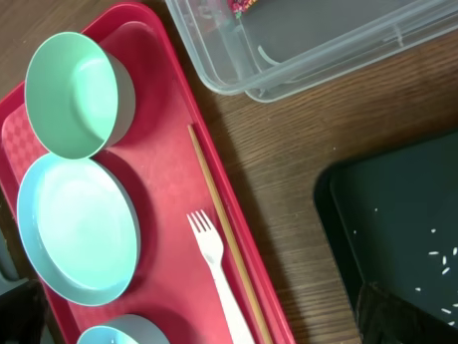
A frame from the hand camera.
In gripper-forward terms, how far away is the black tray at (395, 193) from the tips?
14.8 centimetres

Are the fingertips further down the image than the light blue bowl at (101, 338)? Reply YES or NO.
NO

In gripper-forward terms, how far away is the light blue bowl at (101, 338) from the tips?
18.5 centimetres

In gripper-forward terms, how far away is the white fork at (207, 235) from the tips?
19.0 centimetres

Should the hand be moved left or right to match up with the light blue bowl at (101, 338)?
left

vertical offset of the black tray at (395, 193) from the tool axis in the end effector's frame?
down by 4.2 centimetres

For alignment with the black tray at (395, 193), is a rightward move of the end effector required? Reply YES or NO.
YES

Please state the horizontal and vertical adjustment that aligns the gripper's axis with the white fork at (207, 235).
right by 0.5 centimetres; down by 10.9 centimetres

